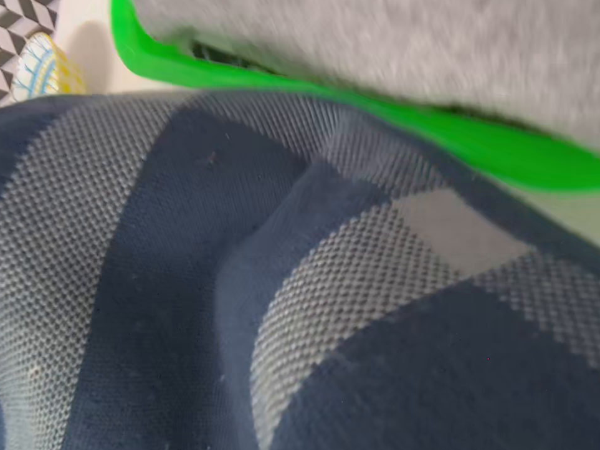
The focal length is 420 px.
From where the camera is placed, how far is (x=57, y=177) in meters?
0.122

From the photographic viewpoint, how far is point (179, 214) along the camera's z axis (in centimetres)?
12.2

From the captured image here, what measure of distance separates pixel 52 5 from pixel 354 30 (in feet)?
1.755

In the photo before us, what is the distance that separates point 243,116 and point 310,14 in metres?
0.073

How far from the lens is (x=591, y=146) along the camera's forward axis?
160mm

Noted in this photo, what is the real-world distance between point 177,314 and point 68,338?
3.1 centimetres

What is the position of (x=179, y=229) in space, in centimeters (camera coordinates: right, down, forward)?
(-3.6, 0.2, 12.2)

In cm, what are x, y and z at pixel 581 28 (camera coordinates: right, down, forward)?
(9.0, -5.8, 14.1)

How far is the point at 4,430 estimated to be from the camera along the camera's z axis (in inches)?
4.88

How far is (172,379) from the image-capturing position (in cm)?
12.2

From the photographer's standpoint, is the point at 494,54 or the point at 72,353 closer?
the point at 72,353

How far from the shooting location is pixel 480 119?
181 millimetres

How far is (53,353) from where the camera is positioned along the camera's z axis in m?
0.115

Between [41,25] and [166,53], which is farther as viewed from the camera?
[41,25]

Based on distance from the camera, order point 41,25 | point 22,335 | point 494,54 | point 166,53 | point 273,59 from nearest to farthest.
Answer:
point 22,335 → point 494,54 → point 273,59 → point 166,53 → point 41,25

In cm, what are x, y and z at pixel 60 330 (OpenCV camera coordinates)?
(-6.9, 2.8, 11.6)

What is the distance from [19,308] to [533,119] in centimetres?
18.6

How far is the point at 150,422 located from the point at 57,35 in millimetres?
540

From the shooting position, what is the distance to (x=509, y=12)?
146mm

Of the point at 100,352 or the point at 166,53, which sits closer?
the point at 100,352

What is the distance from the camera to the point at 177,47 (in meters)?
0.249

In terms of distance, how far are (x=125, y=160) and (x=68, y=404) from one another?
0.068 m

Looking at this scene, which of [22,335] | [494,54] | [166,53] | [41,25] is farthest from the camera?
[41,25]
